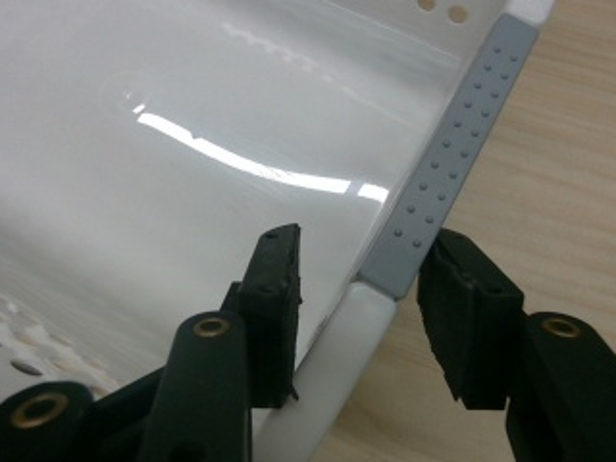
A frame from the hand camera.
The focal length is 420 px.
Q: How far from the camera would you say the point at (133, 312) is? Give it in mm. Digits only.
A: 172
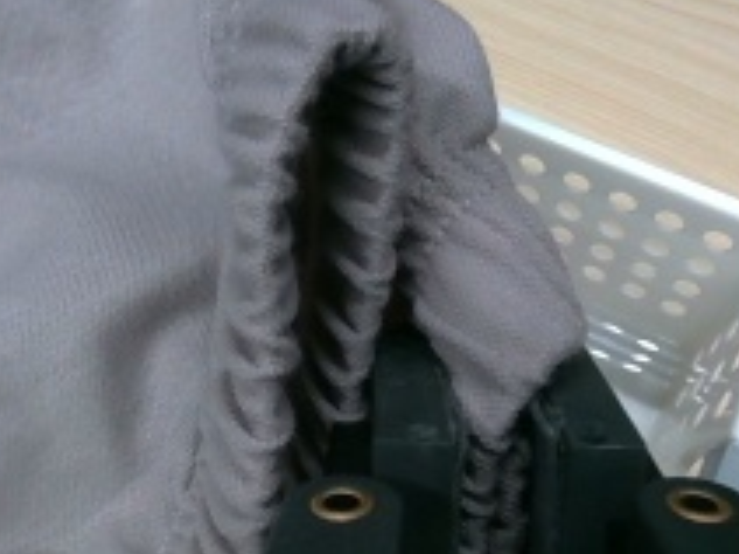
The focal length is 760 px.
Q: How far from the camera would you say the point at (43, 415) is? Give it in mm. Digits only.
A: 130
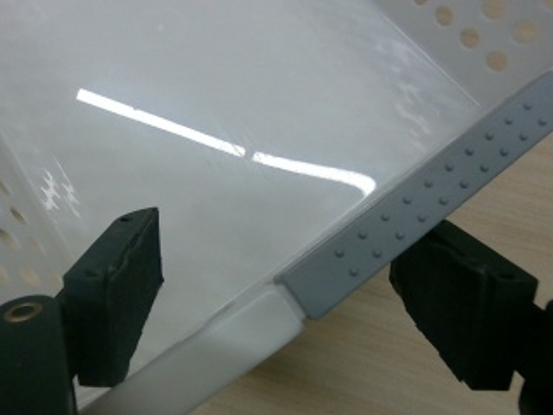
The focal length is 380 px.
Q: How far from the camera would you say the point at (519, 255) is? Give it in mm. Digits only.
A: 163
